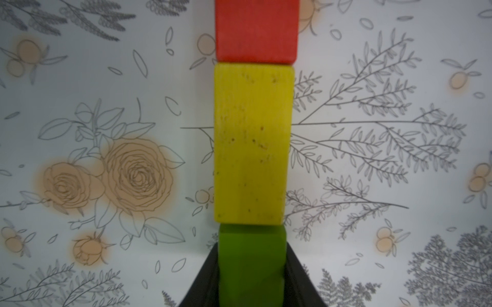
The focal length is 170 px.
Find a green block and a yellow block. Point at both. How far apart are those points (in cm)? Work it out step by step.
Green block: pixel (252, 245), depth ≈ 7.3 cm
Yellow block: pixel (253, 87), depth ≈ 6.3 cm
Offset across the image ≈ 5.9 cm
Depth offset = 7.3 − 6.3 = 1.0 cm
Distance = √(offset across the image² + depth offset²) = √(5.9² + 1.0²) = 6.0 cm
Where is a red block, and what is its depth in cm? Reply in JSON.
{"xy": [245, 35], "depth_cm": 6.0}
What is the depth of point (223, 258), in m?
0.074
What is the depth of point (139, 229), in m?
0.105
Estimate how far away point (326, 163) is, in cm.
9.8
